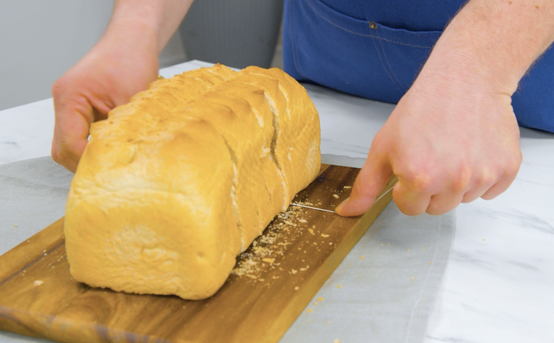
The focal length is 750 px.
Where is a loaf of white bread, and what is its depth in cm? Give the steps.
Location: (188, 179)
Opposite edges: (72, 273), (303, 88)
Size in the image = √((303 − 72)² + (273 − 88)²) = 296 px
Actual size ≈ 26.0 cm
Depth = focal length × actual size / size in the image = 750 × 26.0 / 296 = 65.9 cm
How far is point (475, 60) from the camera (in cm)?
70.6
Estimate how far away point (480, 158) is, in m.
0.69
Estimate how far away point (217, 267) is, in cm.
65.5
